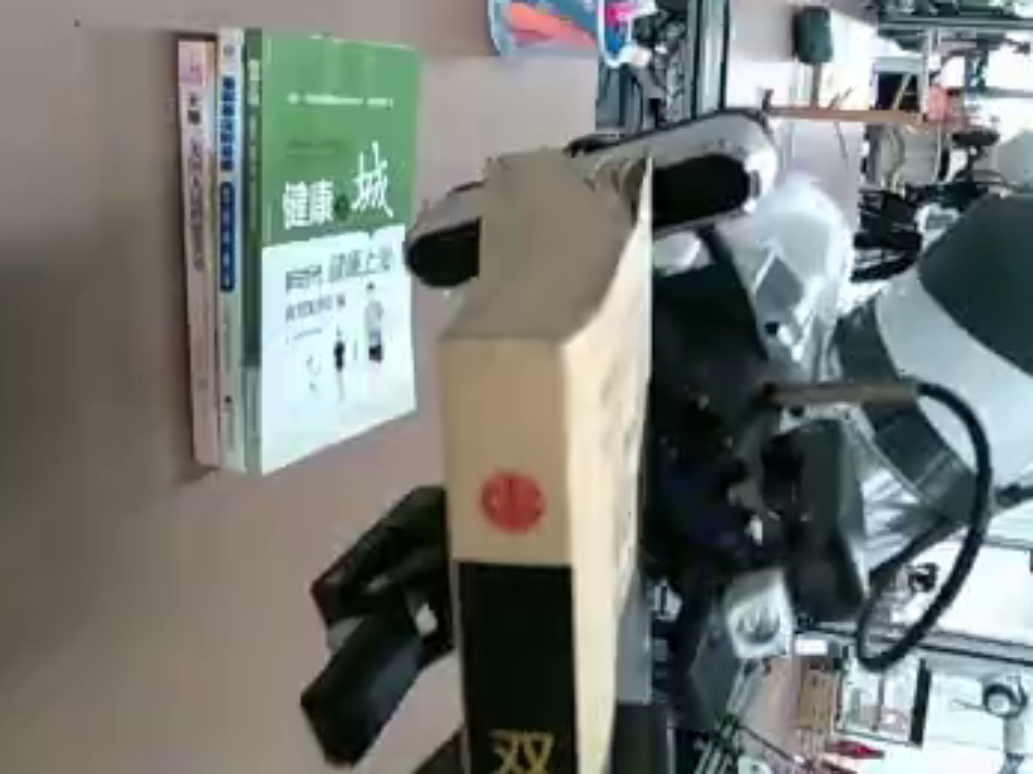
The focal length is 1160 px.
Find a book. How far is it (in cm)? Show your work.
Location: (192, 52)
Endpoints: (196, 39), (202, 462)
Apparent size = sqrt((202 - 196)**2 + (462 - 39)**2) = 423 px
Actual size ~ 22.6 cm
Depth = focal length * actual size / apparent size = 1160 * 22.6 / 423 = 62.0 cm
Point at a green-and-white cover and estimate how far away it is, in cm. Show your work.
Location: (337, 102)
Endpoints: (333, 40), (333, 442)
Apparent size = 442 - 40 = 402 px
Actual size ~ 23.4 cm
Depth = focal length * actual size / apparent size = 1160 * 23.4 / 402 = 67.5 cm
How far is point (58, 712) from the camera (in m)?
0.560
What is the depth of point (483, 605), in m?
0.098
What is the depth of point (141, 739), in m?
0.625
